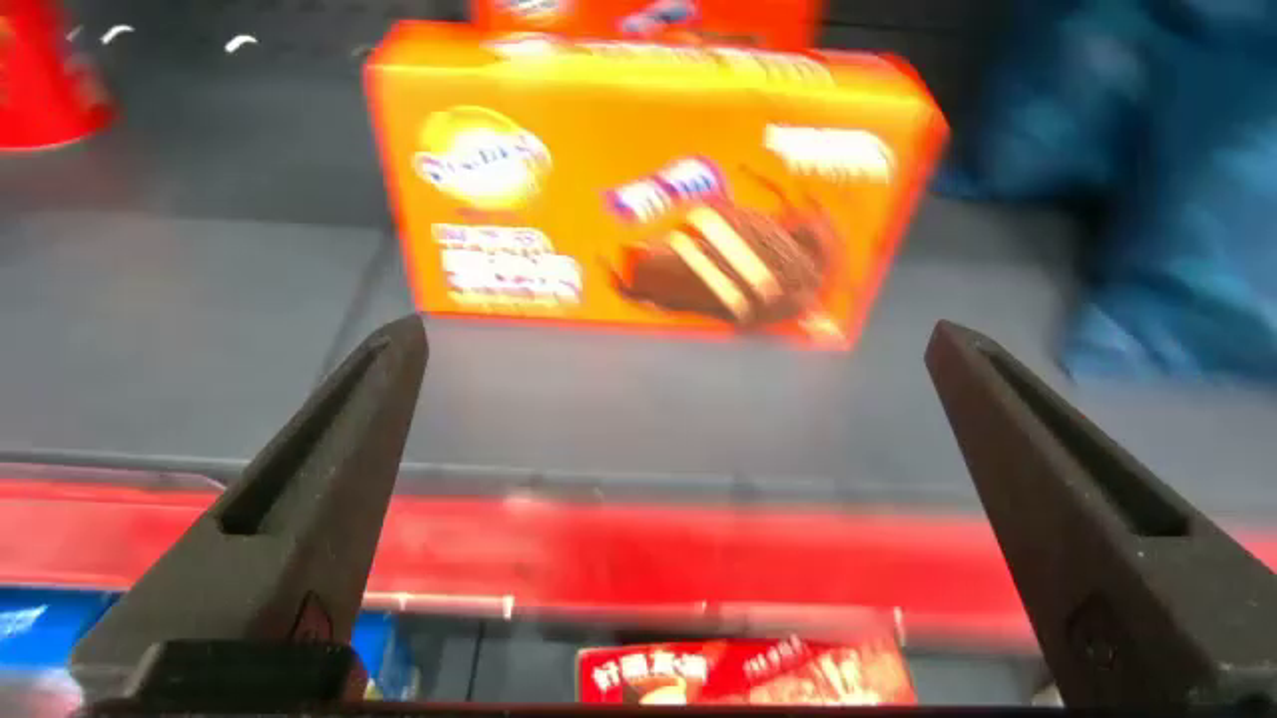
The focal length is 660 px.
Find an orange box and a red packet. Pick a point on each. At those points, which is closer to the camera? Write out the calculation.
Orange box: pixel (645, 186), depth ≈ 21.2 cm
Red packet: pixel (751, 671), depth ≈ 46.6 cm
Depths: 21.2 < 46.6
Closer to the camera: orange box
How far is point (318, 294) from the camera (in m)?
0.264
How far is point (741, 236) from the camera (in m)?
0.225
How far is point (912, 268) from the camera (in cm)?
30.3
